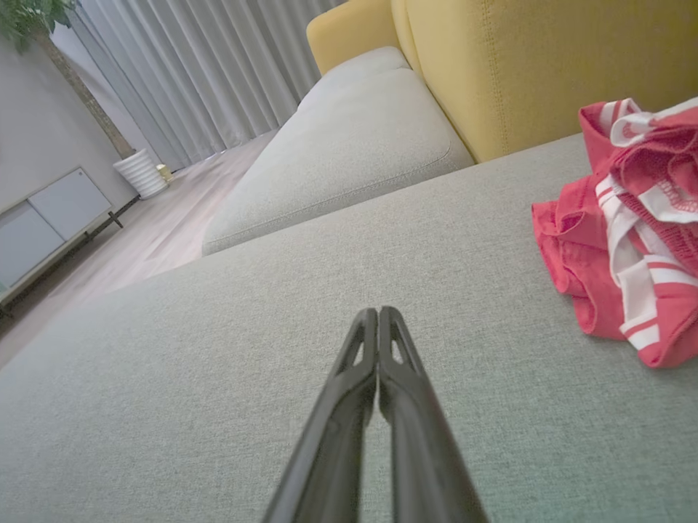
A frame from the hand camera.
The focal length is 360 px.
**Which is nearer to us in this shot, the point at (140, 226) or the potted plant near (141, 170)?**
The closer one is the point at (140, 226).

